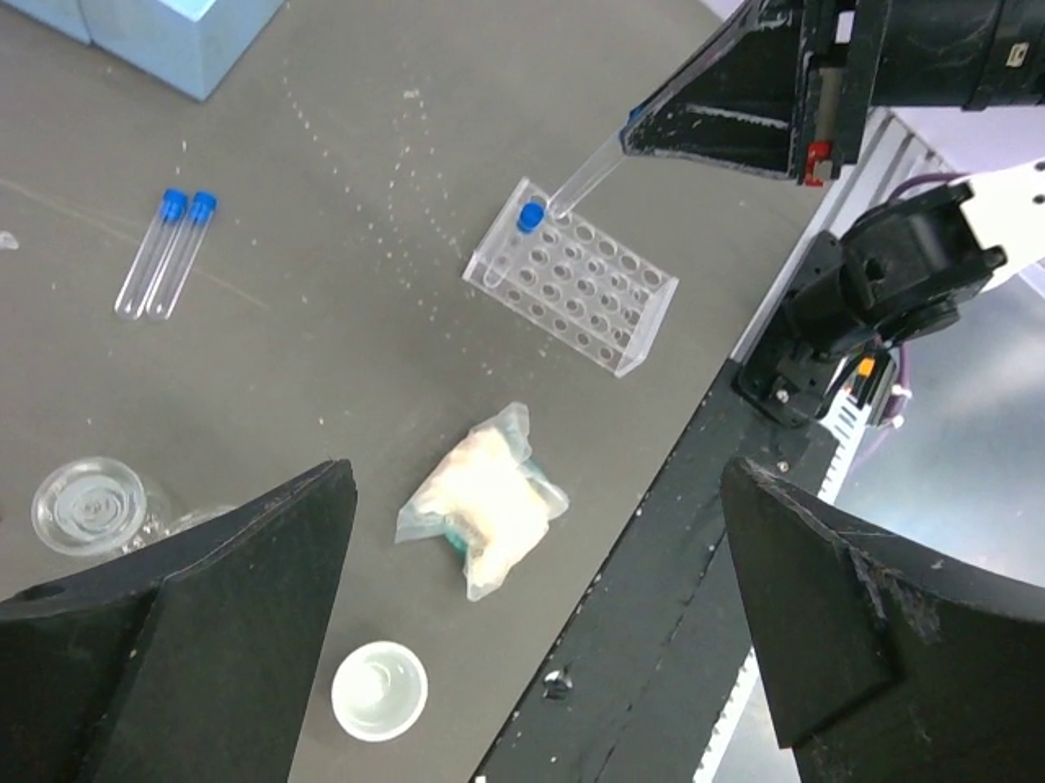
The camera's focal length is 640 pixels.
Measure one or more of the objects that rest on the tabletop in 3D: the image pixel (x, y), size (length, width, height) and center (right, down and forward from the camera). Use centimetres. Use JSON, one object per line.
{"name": "plastic bag", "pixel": [487, 496], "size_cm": [10.1, 7.2, 3.6], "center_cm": [-2.0, 6.4, 37.8]}

